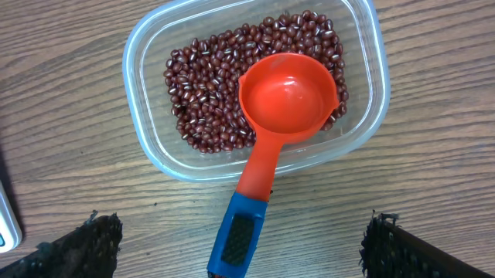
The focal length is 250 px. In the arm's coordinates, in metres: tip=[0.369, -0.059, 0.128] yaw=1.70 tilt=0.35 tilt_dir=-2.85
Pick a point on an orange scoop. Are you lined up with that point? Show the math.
Orange scoop: at (288, 89)
Going straight down, the gripper lands at: (250, 190)
Gap right in the picture ≈ 0.025 m
Gap up in the picture ≈ 0.062 m
Picture right, in the arm's axes = (cos(yaw), sin(yaw)) = (cos(1.70), sin(1.70)) = (-0.129, 0.992)
Picture up, in the arm's axes = (-sin(yaw), cos(yaw)) = (-0.992, -0.129)
Move = gap right × picture right + gap up × picture up = 0.025 × (-0.129, 0.992) + 0.062 × (-0.992, -0.129) = (-0.065, 0.017) m
Target = tip + move = (0.369, -0.059) + (-0.065, 0.017) = (0.304, -0.042) m
Length of the move = √((-0.065)² + 0.017²) = 0.067 m
Lined up (within 0.02 m)? 0.067 ≥ 0.02, so no
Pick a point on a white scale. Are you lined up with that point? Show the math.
White scale: at (12, 242)
Going straight down, the gripper lands at: (250, 190)
Gap right in the picture ≈ -0.233 m
Gap up in the picture ≈ -0.080 m
Picture right, in the arm's axes = (cos(yaw), sin(yaw)) = (cos(1.70), sin(1.70)) = (-0.129, 0.992)
Picture up, in the arm's axes = (-sin(yaw), cos(yaw)) = (-0.992, -0.129)
Move = gap right × picture right + gap up × picture up = -0.233 × (-0.129, 0.992) + (-0.080) × (-0.992, -0.129) = (0.109, -0.221) m
Target = tip + move = (0.369, -0.059) + (0.109, -0.221) = (0.478, -0.280) m
Length of the move = √(0.109² + (-0.221)²) = 0.246 m
Lined up (within 0.02 m)? 0.246 ≥ 0.02, so no
